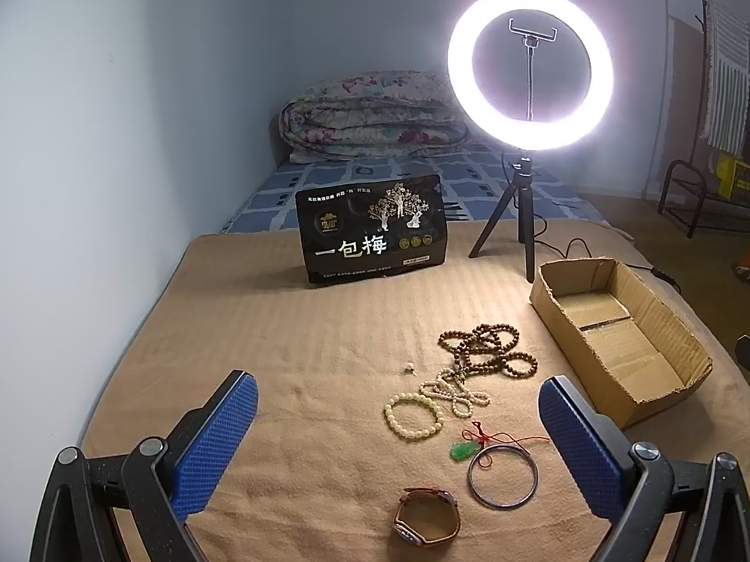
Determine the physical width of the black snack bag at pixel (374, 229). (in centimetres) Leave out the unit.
15.4
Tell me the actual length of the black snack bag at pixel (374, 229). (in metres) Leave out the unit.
0.235
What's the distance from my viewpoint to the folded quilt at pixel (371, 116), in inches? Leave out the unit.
44.2
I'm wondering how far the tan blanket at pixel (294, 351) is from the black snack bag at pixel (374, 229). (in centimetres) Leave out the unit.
22.4
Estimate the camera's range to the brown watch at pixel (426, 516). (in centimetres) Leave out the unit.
24.9
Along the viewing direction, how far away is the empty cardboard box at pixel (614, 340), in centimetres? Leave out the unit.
40.3
